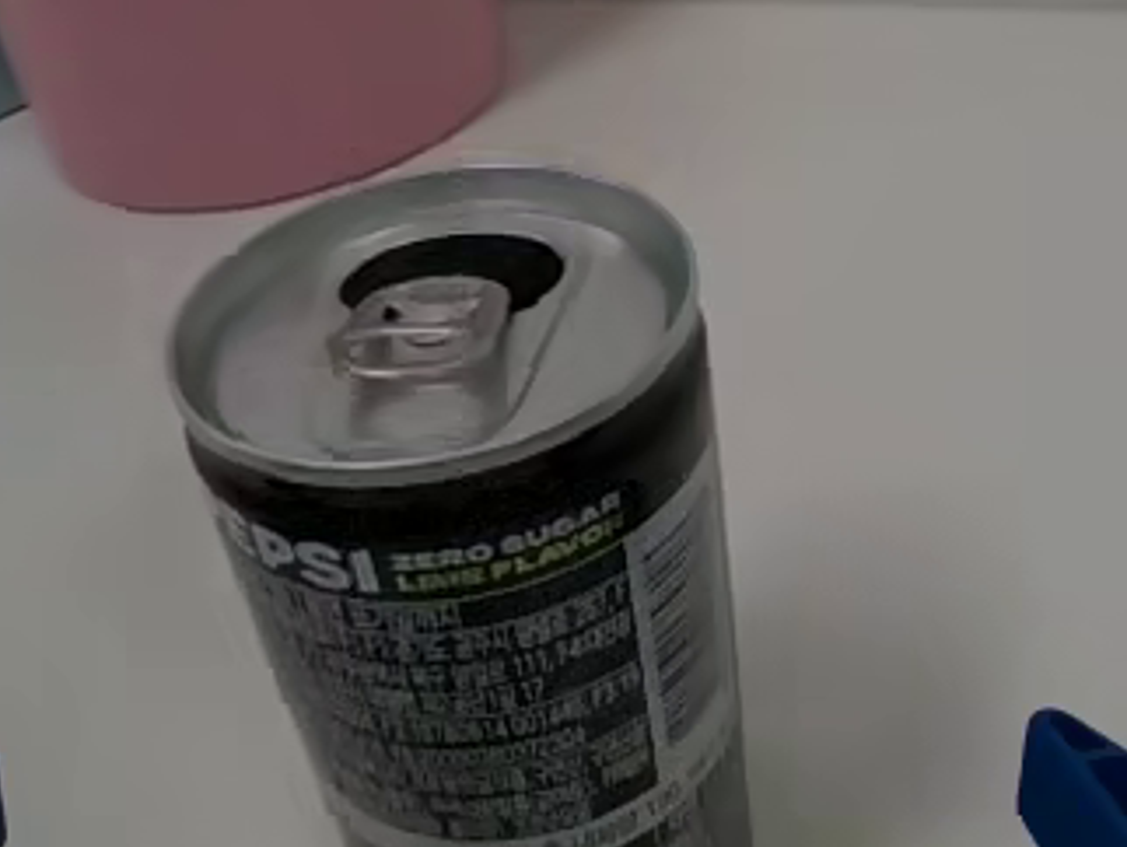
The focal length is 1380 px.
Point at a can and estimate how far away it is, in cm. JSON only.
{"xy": [474, 610], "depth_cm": 12.4}
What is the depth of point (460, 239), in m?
0.149
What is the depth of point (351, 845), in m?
0.160
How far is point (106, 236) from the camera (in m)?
0.385
